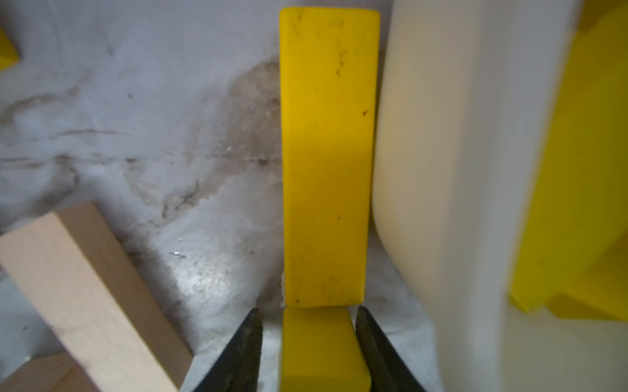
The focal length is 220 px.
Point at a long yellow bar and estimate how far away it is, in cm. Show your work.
Location: (328, 152)
Opposite edges: (283, 156), (371, 156)
Size in the image = 371 - 283 = 88 px
Physical size ≈ 2.8 cm
Depth = focal length × physical size / size in the image = 220 × 2.8 / 88 = 7.0 cm
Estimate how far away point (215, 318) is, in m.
0.095
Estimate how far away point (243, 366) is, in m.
0.069
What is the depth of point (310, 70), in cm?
6.5
